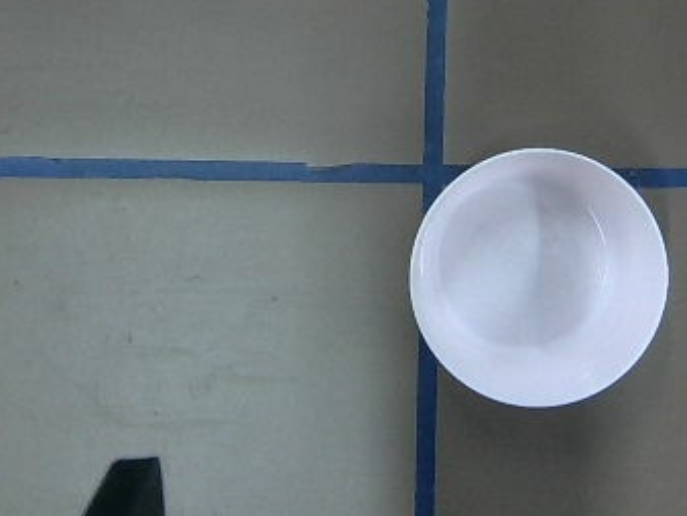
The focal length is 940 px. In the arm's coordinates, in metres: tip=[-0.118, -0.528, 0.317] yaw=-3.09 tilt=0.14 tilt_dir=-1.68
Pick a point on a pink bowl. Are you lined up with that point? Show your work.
Pink bowl: pixel (537, 277)
Where the gripper would land: (389, 263)
Gap right in the image ≈ 0.074 m
Gap up in the image ≈ -0.009 m
Image right, in the arm's axes = (cos(yaw), sin(yaw)) = (cos(-3.09), sin(-3.09)) = (-0.999, -0.052)
Image up, in the arm's axes = (-sin(yaw), cos(yaw)) = (0.052, -0.999)
Move = gap right × image right + gap up × image up = 0.074 × (-0.999, -0.052) + (-0.009) × (0.052, -0.999) = (-0.074, 0.005) m
New position = tip + move = (-0.118, -0.528) + (-0.074, 0.005) = (-0.192, -0.523) m
Distance to move = √((-0.074)² + 0.005²) = 0.074 m
Lined up (within 0.02 m)? 0.074 ≥ 0.02, so no
